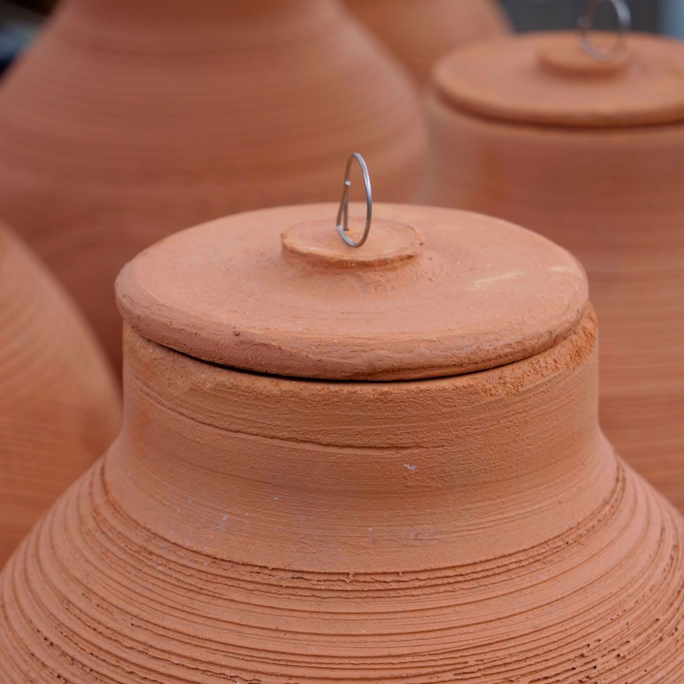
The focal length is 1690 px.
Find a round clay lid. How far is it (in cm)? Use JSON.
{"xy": [355, 293], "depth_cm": 71.3}
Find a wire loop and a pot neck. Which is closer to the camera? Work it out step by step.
Wire loop: pixel (345, 202), depth ~ 76.2 cm
Pot neck: pixel (361, 459), depth ~ 67.7 cm
Compare the depths: 67.7 < 76.2
Answer: pot neck
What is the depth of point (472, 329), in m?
0.680
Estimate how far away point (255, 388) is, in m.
0.676
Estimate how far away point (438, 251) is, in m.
0.767
